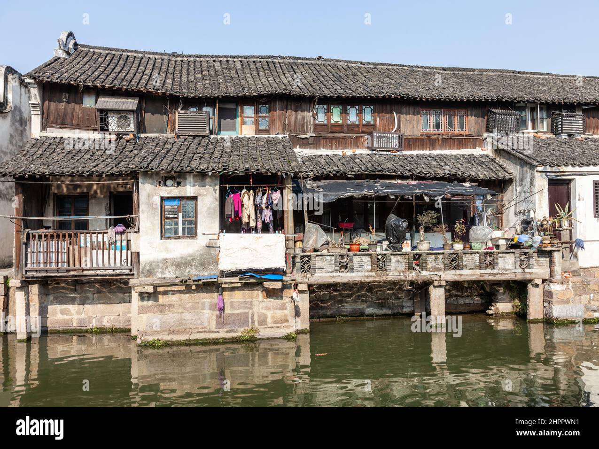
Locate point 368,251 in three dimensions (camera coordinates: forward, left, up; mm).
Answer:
(15384, -2411, -926)

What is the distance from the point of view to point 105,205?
1658 cm

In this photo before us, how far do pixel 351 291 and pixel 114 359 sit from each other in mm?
8585

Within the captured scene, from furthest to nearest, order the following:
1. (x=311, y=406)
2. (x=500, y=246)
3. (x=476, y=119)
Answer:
1. (x=476, y=119)
2. (x=500, y=246)
3. (x=311, y=406)

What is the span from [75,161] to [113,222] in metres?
3.14

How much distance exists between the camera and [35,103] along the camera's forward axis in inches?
630

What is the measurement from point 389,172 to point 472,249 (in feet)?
13.4

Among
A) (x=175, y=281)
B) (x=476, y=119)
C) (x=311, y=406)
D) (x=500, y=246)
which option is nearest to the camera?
(x=311, y=406)

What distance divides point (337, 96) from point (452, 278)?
330 inches

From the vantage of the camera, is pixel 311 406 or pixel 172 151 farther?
pixel 172 151

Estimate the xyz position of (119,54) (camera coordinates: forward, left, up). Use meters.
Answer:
(19.64, 8.06, 7.59)

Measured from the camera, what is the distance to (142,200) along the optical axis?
45.6 feet

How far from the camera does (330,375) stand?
1162 cm

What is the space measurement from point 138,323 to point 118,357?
3.85ft

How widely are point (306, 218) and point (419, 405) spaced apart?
6924mm

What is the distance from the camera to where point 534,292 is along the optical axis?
52.8ft

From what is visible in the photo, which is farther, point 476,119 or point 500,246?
point 476,119

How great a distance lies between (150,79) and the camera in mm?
17665

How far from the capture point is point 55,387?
35.9 ft

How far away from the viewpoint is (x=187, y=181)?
14120 millimetres

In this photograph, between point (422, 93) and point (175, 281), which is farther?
point (422, 93)

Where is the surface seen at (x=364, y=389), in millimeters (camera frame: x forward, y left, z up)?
(10795, -1600, -4045)

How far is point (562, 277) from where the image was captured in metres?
16.0
